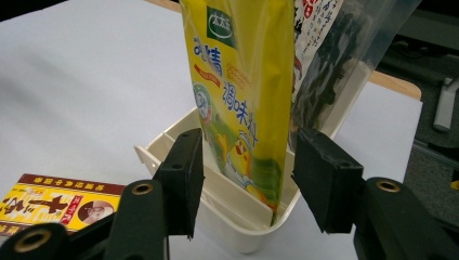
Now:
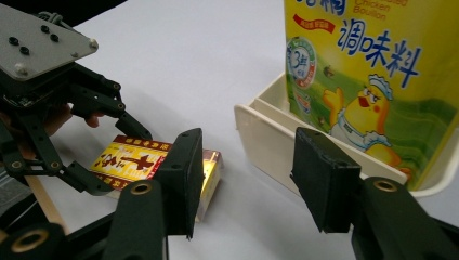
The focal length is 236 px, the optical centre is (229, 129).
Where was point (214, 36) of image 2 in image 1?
[147, 56]
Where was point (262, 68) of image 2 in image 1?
[188, 94]
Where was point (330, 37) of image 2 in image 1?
[218, 90]
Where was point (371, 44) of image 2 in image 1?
[239, 107]
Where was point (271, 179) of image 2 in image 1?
hidden
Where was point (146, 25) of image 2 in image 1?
[77, 35]
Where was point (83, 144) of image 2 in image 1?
out of view
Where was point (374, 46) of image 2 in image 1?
[240, 108]
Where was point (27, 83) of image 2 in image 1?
out of view
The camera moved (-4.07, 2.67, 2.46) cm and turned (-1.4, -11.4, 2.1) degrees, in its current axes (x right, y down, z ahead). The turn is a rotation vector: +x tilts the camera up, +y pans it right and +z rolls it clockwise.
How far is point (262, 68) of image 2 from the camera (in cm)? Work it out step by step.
Match in image 1: (188, 94)
Lens distortion: small
Without the rotation = (188, 94) rotated by (1.4, 11.4, -2.1) degrees = (234, 89)
Shift in x = 234 - 262 = -28 px
Pixels from centre = 234 - 229 = 5 px
Depth = (focal length * move right - pixels from centre * move ahead) / shift = (236 * (-4.07) - 5 * 2.46) / (-28) = (-960.52 - 12.3) / (-28) = -972.82 / (-28) = 34.7 cm
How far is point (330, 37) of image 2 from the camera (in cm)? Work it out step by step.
Match in image 1: (218, 90)
Lens distortion: small
Without the rotation = (218, 90) rotated by (1.4, 11.4, -2.1) degrees = (264, 83)
Shift in x = 264 - 330 = -66 px
Pixels from centre = 264 - 229 = 35 px
Depth = (focal length * move right - pixels from centre * move ahead) / shift = (236 * (-4.07) - 35 * 2.46) / (-66) = (-960.52 - 86.1) / (-66) = -1046.62 / (-66) = 15.9 cm
